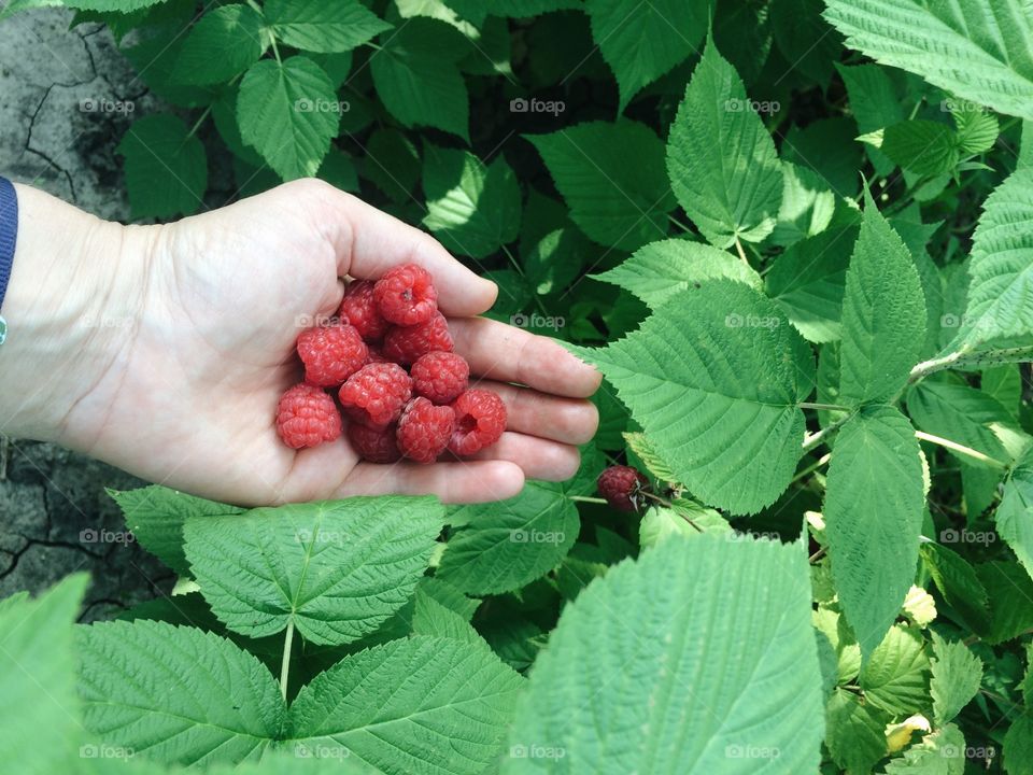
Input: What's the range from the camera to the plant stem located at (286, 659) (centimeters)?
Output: 40.7
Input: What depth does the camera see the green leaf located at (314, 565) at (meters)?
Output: 0.421
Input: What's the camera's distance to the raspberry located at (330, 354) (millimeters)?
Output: 510
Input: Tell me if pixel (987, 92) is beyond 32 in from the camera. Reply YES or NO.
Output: NO
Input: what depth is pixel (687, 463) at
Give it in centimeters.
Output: 43.3
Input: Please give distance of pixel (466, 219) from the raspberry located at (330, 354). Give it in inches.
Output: 5.7
